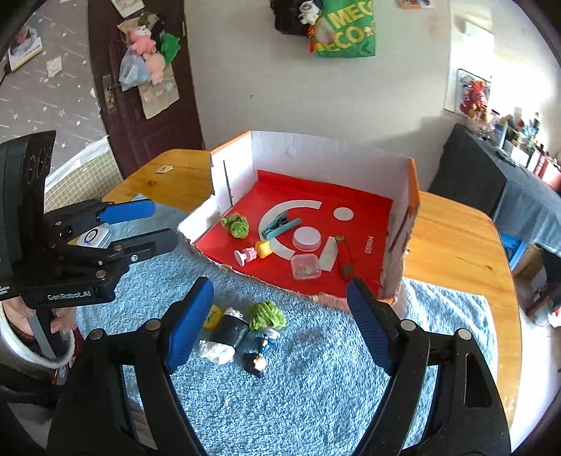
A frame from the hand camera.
Prompt: the green toy at (x=236, y=223) how wide
Reply in plain English.
Response: Probably around 1.6 inches.

Prompt: How far back from the lens is the clothespin at (x=281, y=223)? Reply in plain English.
Response: 12.4 inches.

Prompt: Work out whether the shaggy blue towel or the green toy at (x=236, y=223) is the more distant one. Reply in plain English.
Response: The more distant is the green toy.

